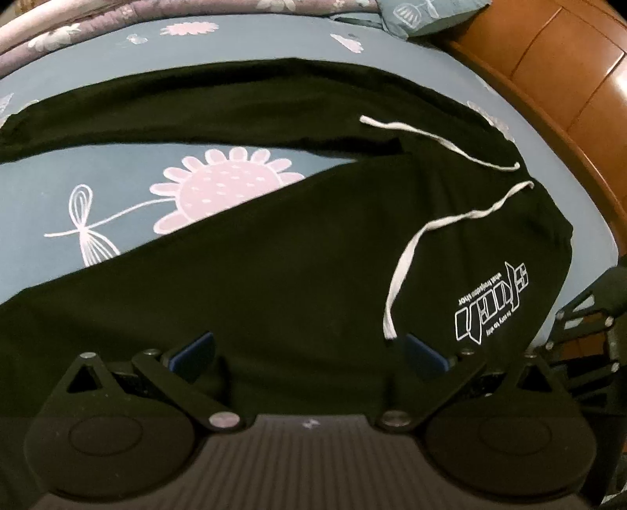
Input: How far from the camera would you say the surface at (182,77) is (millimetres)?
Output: 303 mm
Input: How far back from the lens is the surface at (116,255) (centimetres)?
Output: 18.5 cm
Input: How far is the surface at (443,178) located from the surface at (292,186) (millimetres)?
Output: 174 mm
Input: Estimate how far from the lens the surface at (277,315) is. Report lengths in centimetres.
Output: 18.9 cm
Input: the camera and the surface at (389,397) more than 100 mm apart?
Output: yes
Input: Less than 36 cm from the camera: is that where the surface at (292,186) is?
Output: yes
